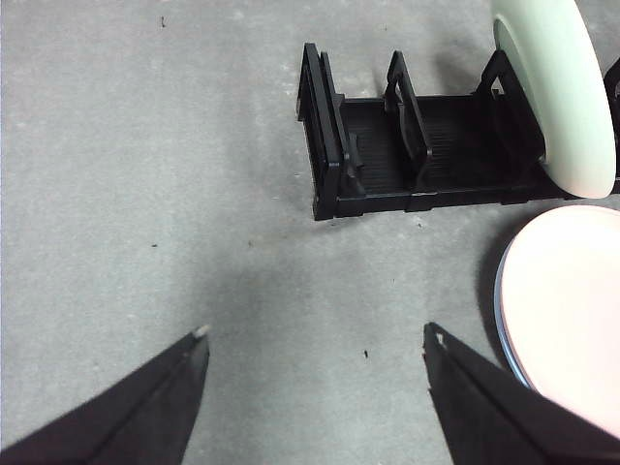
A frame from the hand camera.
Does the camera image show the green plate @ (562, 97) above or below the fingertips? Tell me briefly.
In the camera image, the green plate @ (562, 97) is above the fingertips.
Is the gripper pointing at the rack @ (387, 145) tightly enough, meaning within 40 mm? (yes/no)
no
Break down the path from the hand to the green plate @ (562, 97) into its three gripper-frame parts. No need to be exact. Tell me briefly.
Should be 151 mm right, 54 mm up and 182 mm forward.
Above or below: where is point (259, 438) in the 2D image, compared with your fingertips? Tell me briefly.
Point (259, 438) appears below the fingertips in the 2D image.
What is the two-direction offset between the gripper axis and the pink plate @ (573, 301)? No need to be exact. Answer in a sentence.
To center the pink plate @ (573, 301) on the tool axis, the gripper moves 206 mm right and 106 mm down.
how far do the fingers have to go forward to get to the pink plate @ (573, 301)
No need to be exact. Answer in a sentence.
The pink plate @ (573, 301) is 211 mm ahead.
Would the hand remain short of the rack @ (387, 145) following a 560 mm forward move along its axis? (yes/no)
no
